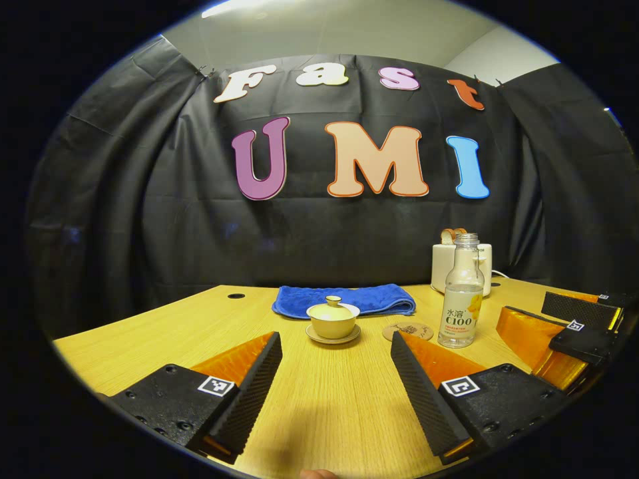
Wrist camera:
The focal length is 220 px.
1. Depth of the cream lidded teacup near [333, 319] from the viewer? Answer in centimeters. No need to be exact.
29
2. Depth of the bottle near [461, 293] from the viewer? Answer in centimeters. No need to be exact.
23
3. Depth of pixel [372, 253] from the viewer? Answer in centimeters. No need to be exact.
67
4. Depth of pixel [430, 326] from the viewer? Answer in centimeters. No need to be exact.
32
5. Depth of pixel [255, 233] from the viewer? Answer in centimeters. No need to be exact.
71
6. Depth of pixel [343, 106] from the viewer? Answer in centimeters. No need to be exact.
66
